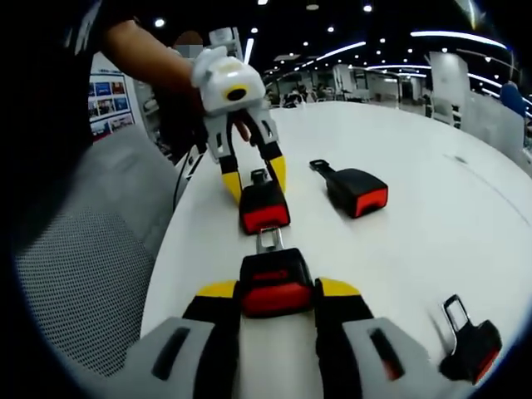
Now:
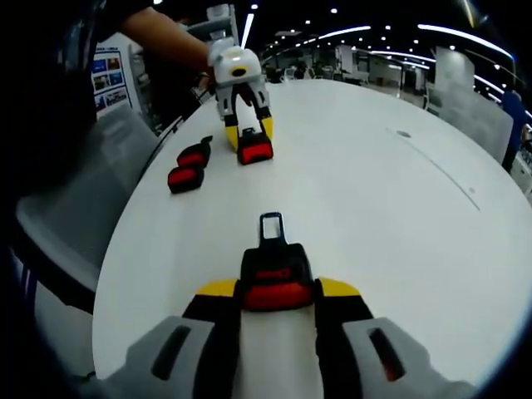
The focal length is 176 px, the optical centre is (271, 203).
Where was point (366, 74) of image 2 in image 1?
[366, 91]
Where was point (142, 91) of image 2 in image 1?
[148, 118]
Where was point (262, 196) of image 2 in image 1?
[409, 269]
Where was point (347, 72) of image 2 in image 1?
[348, 92]
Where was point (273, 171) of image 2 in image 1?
[397, 226]
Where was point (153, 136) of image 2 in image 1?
[172, 169]
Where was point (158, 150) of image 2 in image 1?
[181, 189]
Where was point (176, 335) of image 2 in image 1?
on the gripper
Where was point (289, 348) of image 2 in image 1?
moved
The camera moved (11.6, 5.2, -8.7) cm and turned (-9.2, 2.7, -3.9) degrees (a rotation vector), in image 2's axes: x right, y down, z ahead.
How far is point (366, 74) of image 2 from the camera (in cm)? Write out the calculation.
Match in image 1: (366, 91)
Lens distortion: too large to triangulate
Depth by eye ≈ 370.0 cm
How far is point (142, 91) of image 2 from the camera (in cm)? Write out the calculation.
Match in image 1: (148, 118)
Lens distortion: too large to triangulate
Depth by eye ≈ 149.9 cm
